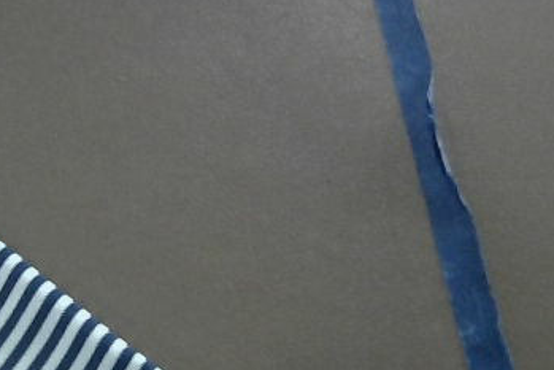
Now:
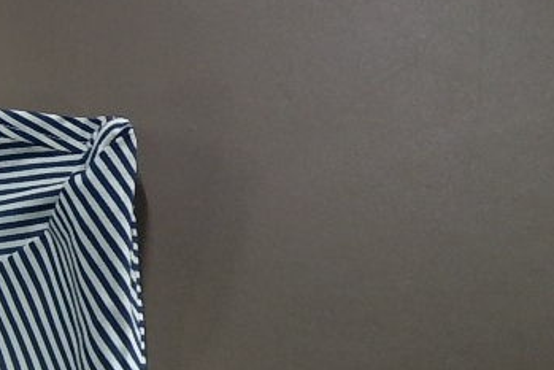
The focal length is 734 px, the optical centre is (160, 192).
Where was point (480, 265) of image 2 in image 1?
[171, 268]
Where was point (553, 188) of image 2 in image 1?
[284, 160]
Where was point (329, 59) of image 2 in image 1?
out of view
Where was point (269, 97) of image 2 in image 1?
out of view
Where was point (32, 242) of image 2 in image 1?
out of view
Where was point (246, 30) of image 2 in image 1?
out of view
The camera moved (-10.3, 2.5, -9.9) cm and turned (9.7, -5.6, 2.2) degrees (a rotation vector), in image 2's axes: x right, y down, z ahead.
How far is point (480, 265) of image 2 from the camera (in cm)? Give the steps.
Same point in image 1: (171, 268)
Lens distortion: small
With the camera's turn undone = (171, 268) rotated by (-9.7, 5.6, -2.2) degrees = (250, 396)
Disparity in x = 250 - 480 = -230 px
Pixels from centre = 250 - 160 = 90 px
Depth = (focal length × move right - pixels from centre × move ahead) / disparity = (734 × (-10.3) - 90 × (-9.9)) / (-230) = (-7560.2 - (-891)) / (-230) = -6669.2 / (-230) = 29.0 cm
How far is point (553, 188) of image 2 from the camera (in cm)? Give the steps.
Same point in image 1: (284, 160)
Lens distortion: small
With the camera's turn undone = (284, 160) rotated by (-9.7, 5.6, -2.2) degrees = (362, 279)
Disparity in x = 362 - 553 = -191 px
Pixels from centre = 362 - 160 = 202 px
Depth = (focal length × move right - pixels from centre × move ahead) / disparity = (734 × (-10.3) - 202 × (-9.9)) / (-191) = (-7560.2 - (-1999.8)) / (-191) = -5560.4 / (-191) = 29.1 cm
